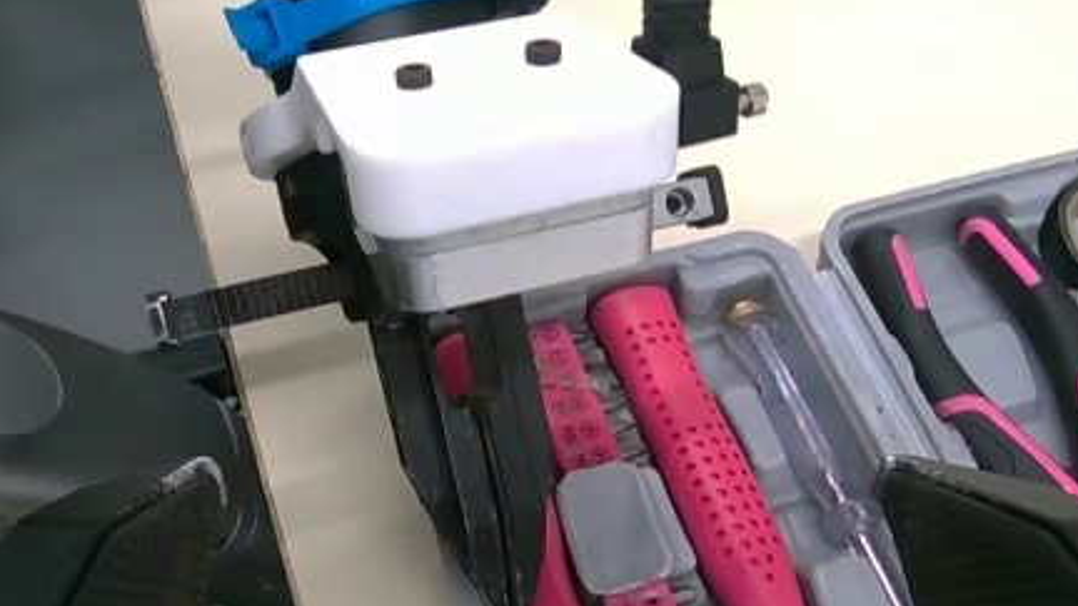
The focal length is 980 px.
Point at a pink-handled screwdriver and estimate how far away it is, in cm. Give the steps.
Location: (734, 532)
Endpoints: (714, 600), (792, 566)
Size in pixels = sqrt((792 - 714)^2 + (600 - 566)^2) = 85 px
Physical size ≈ 2.0 cm
Depth = focal length * physical size / size in pixels = 980 * 2.0 / 85 = 23.1 cm
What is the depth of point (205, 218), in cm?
31.5
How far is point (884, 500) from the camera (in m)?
0.101
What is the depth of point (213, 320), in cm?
21.8
